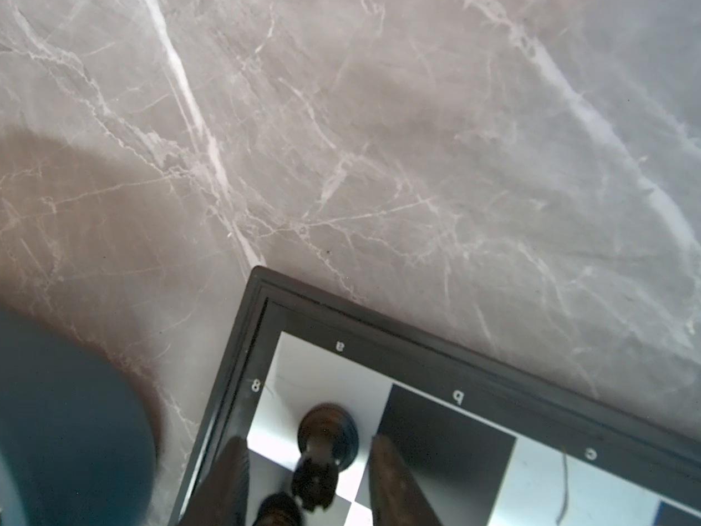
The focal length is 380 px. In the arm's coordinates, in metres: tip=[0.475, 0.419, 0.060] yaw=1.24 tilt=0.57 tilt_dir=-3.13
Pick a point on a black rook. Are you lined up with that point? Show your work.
Black rook: pixel (326, 427)
Spot straight below the gripper: (303, 456)
Error right in the picture ~ 0.004 m
Error up in the picture ~ 0.004 m
Picture right, in the arm's axes = (cos(yaw), sin(yaw)) = (cos(1.24), sin(1.24)) = (0.325, 0.946)
Picture up, in the arm's axes = (-sin(yaw), cos(yaw)) = (-0.946, 0.325)
Move = error right * picture right + error up * picture up = 0.004 * (0.325, 0.946) + 0.004 * (-0.946, 0.325) = (-0.002, 0.005) m
Goal = tip + move = (0.475, 0.419) + (-0.002, 0.005) = (0.473, 0.424) m
Length of the move = sqrt((-0.002)**2 + 0.005**2) = 0.005 m
Lined up (within 0.02 m)? 0.005 < 0.02, so yes
